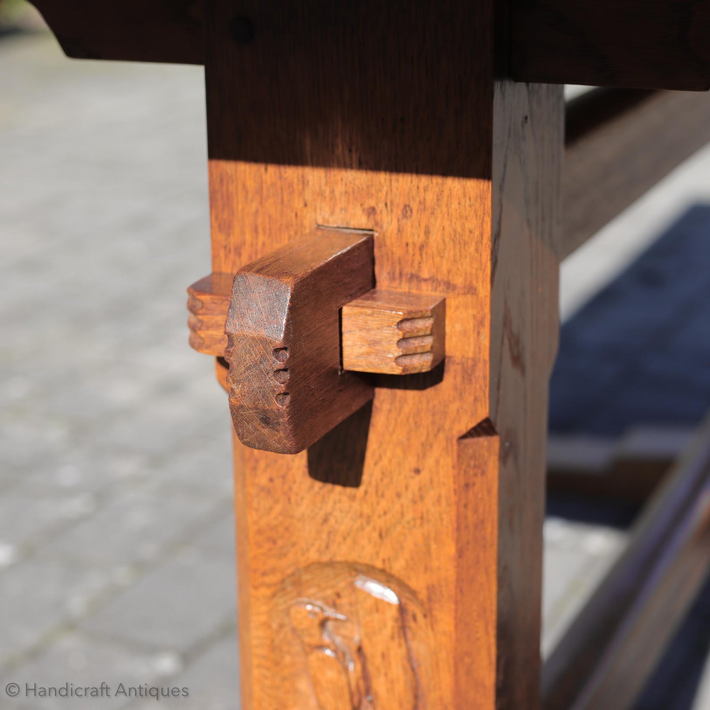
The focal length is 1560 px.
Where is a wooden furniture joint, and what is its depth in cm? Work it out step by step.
Position in the image: (309, 336)
Edges: (196, 349), (441, 298)
Span in the image = sqrt((441 - 196)^2 + (349 - 298)^2) = 250 px
Real span ≈ 9.0 cm
Distance = focal length * real span / span in the image = 1560 * 9.0 / 250 = 56.2 cm
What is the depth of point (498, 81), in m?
0.556
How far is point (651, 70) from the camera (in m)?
0.541
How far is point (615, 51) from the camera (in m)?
0.542
